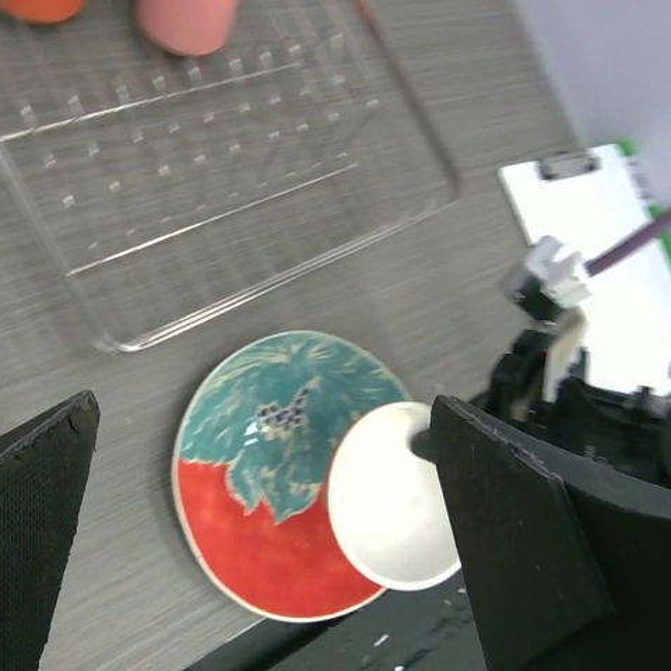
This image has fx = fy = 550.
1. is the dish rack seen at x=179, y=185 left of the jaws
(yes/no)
Yes
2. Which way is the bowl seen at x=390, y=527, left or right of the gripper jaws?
right
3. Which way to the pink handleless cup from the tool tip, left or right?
left
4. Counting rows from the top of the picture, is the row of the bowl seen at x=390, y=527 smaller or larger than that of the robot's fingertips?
Larger
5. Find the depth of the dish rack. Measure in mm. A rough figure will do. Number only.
457
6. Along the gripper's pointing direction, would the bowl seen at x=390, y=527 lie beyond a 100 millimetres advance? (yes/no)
No
